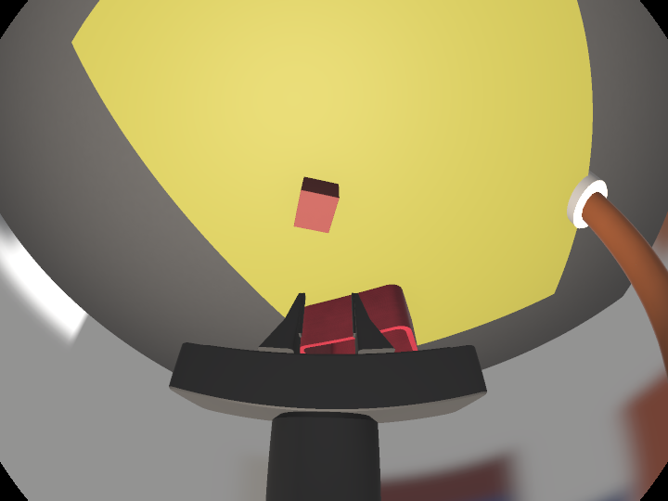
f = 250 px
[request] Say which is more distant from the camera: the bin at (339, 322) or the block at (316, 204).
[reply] bin
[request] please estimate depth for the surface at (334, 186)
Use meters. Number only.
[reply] 0.239
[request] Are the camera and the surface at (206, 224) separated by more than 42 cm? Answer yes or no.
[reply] no
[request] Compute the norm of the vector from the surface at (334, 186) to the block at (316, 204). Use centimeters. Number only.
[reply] 2.9
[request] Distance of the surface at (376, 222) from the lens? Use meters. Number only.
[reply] 0.277
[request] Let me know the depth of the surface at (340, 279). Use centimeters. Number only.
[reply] 34.2
